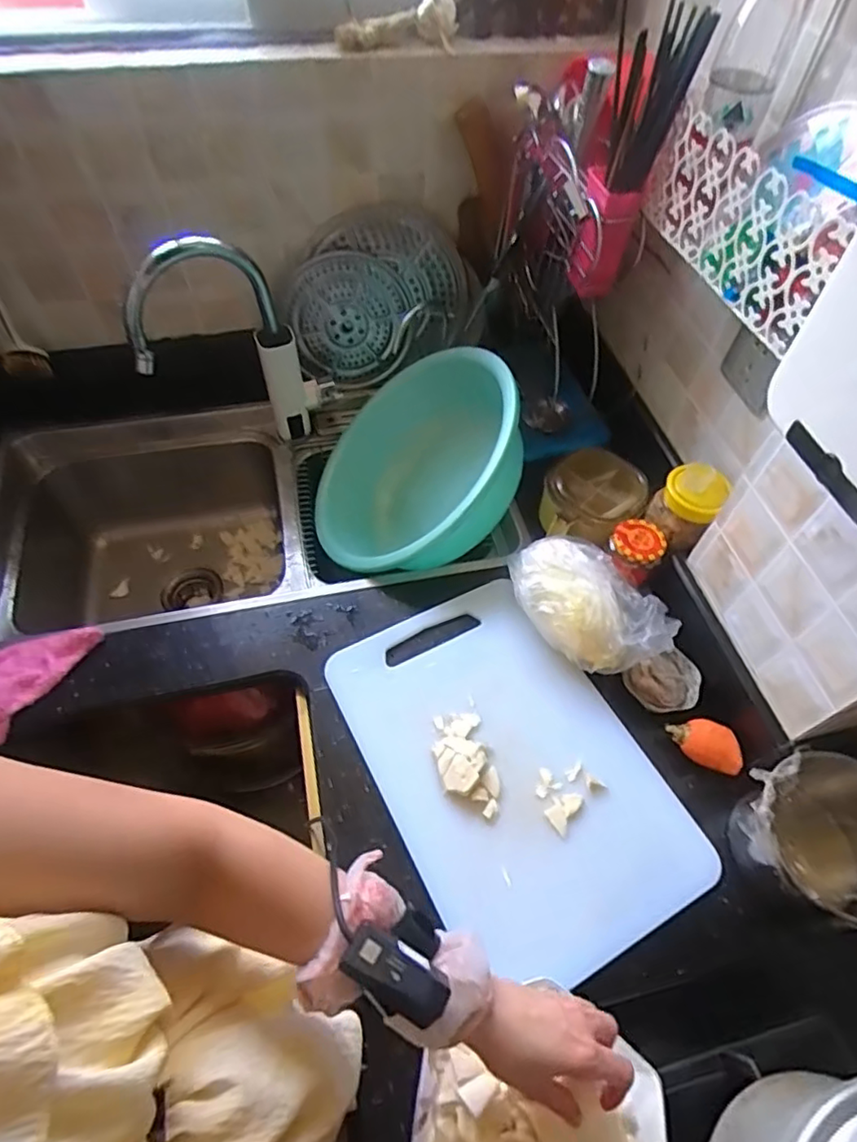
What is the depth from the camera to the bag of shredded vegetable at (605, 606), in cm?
76.4
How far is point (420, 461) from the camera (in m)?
0.872
